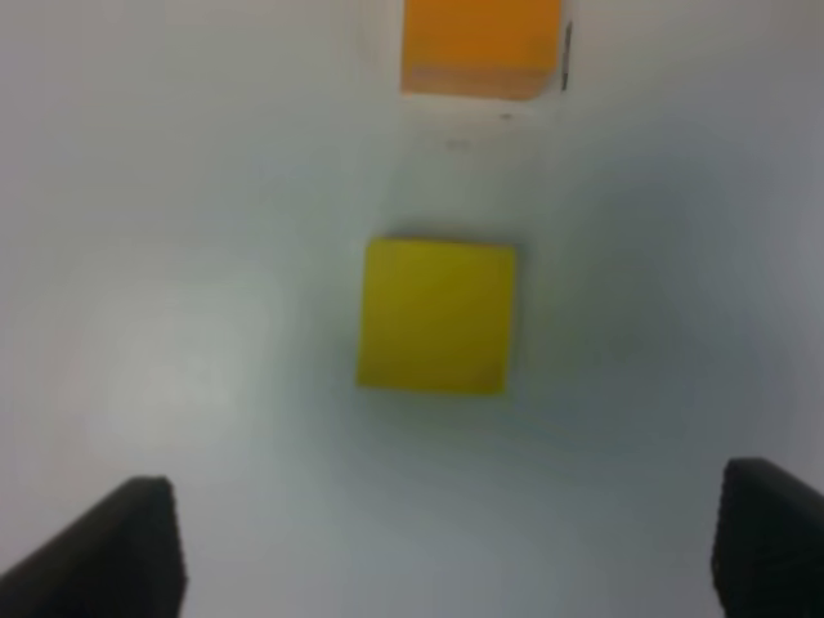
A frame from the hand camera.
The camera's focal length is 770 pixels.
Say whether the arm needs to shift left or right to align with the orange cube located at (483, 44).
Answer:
right
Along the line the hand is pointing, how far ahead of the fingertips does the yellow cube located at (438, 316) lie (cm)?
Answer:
8.5 cm
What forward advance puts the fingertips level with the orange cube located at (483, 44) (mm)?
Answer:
105 mm
